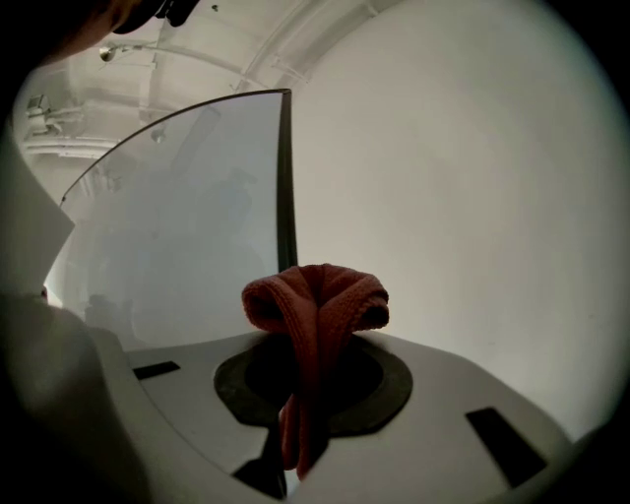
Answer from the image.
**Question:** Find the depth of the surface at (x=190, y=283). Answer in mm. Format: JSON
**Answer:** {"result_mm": 136}

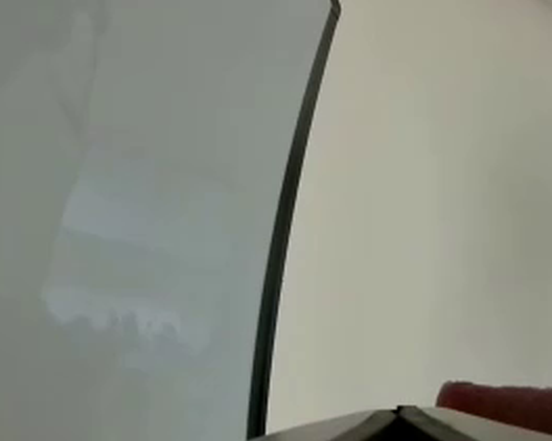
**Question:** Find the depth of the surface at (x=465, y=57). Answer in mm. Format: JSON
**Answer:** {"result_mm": 978}

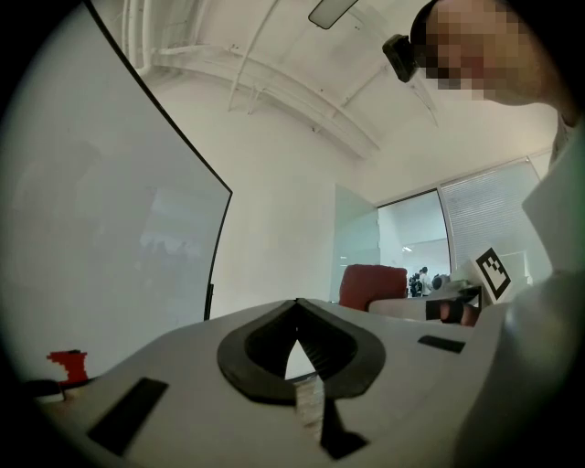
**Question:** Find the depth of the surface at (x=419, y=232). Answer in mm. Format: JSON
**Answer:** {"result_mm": 2661}

